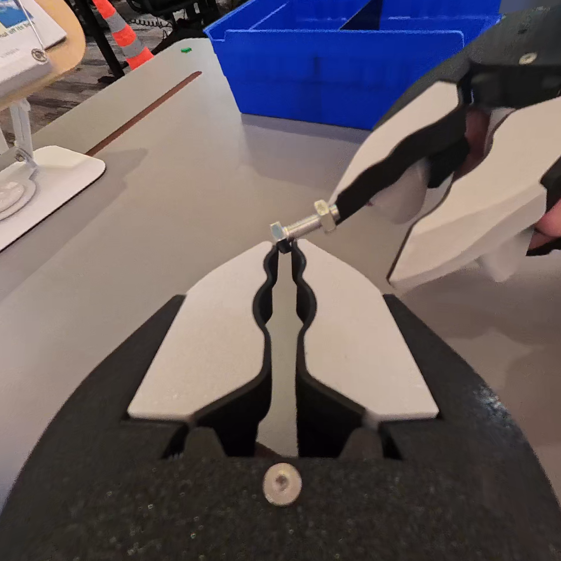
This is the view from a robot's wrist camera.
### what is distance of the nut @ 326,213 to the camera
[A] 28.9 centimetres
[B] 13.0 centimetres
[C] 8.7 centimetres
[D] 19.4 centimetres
B

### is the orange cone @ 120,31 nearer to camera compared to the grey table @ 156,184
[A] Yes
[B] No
B

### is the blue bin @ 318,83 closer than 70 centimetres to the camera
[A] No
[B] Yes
B

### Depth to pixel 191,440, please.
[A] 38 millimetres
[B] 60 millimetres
B

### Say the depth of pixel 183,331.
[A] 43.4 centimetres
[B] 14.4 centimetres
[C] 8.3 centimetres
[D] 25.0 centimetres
C

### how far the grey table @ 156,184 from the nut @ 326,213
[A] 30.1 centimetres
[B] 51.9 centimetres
A

